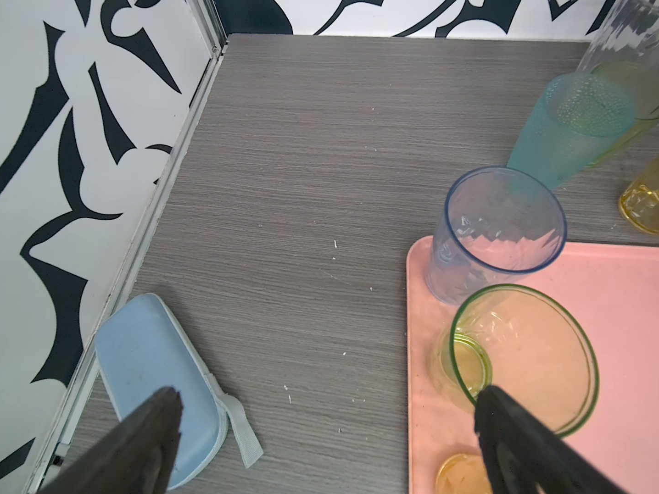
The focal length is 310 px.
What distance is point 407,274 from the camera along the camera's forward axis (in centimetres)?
35.4

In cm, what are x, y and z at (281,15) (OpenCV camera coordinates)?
(-8.9, -40.3, 54.7)

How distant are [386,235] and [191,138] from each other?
0.33 m

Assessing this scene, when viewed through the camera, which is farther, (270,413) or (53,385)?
(53,385)

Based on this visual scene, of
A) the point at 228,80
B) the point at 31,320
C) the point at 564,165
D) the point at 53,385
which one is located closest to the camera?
the point at 564,165

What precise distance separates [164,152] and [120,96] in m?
0.11

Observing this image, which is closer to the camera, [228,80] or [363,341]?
[363,341]

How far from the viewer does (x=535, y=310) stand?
8.45 inches

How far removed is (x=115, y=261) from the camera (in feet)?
1.45

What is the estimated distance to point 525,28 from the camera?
507 mm

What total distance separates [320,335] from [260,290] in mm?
87

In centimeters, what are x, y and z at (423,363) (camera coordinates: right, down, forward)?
(9.7, 11.1, 32.6)

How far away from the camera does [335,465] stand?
30.2 centimetres

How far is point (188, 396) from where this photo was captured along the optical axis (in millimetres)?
296

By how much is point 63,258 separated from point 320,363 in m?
0.33

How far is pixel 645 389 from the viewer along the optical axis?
304 millimetres

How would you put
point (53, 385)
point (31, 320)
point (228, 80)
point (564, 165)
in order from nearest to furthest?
1. point (564, 165)
2. point (31, 320)
3. point (53, 385)
4. point (228, 80)

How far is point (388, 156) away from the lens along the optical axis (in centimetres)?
42.8

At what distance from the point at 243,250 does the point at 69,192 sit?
0.22 metres

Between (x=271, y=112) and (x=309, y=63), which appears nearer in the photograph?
(x=271, y=112)

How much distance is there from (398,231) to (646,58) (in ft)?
1.06

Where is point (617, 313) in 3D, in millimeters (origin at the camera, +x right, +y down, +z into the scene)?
(302, 65, 330)

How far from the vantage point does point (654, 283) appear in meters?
0.34
